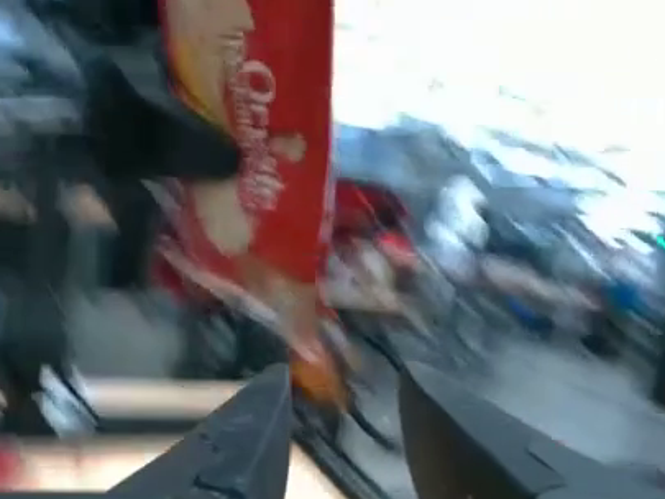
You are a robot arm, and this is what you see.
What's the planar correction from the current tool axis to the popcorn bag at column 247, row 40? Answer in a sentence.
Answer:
It's 2.7 cm to the left and 7.4 cm up in the gripper's frame.
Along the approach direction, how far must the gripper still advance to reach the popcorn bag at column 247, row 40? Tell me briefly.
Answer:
12.1 cm from the fingertips.
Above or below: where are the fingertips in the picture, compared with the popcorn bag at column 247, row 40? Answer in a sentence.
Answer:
The fingertips appear below the popcorn bag at column 247, row 40 in the picture.
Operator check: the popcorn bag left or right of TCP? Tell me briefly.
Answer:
Looks like left.
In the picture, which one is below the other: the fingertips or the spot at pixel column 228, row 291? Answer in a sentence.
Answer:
In the picture, the fingertips are below the spot at pixel column 228, row 291.
